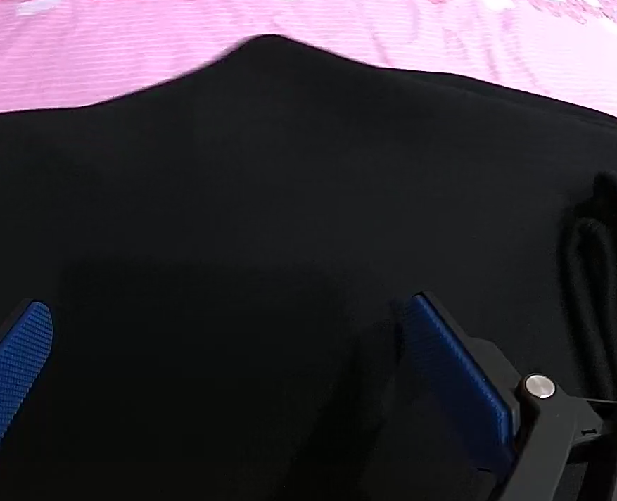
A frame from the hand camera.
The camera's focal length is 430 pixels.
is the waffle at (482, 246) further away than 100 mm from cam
I can't see the waffle here.
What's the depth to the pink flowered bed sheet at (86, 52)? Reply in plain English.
The pink flowered bed sheet at (86, 52) sits about 210 mm away.
